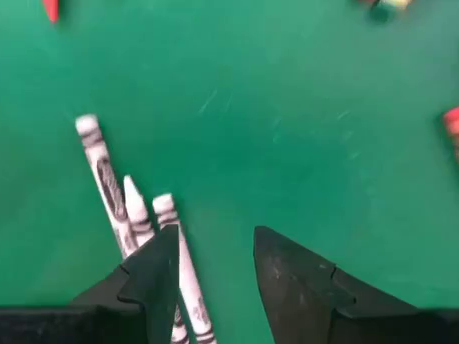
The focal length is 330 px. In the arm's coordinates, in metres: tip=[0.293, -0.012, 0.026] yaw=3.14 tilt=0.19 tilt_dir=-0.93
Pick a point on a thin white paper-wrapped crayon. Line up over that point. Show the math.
Thin white paper-wrapped crayon: pixel (163, 206)
Where the gripper would land: (219, 211)
Offset right in the picture ≈ -0.024 m
Offset up in the picture ≈ 0.003 m
Picture right, in the arm's axes = (cos(yaw), sin(yaw)) = (cos(3.14), sin(3.14)) = (-1.000, 0.002)
Picture up, in the arm's axes = (-sin(yaw), cos(yaw)) = (-0.002, -1.000)
Move = offset right * picture right + offset up * picture up = -0.024 * (-1.000, 0.002) + 0.003 * (-0.002, -1.000) = (0.024, -0.003) m
Target = tip + move = (0.293, -0.012) + (0.024, -0.003) = (0.317, -0.015) m
Length of the move = sqrt(0.024^2 + (-0.003)^2) = 0.024 m
Lined up to begin with (within 0.02 m)? 0.024 >= 0.02, so no
